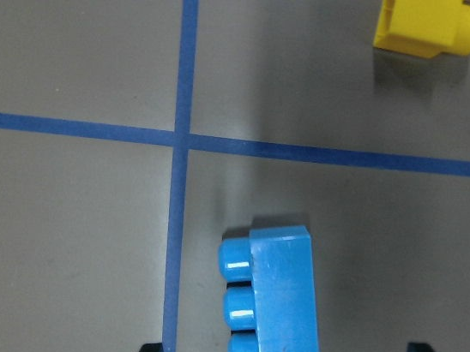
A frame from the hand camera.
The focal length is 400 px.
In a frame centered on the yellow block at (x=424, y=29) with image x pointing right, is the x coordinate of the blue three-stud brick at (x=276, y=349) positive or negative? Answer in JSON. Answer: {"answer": "negative"}
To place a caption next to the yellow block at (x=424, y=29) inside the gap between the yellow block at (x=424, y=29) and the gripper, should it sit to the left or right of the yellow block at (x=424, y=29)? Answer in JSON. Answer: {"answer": "left"}
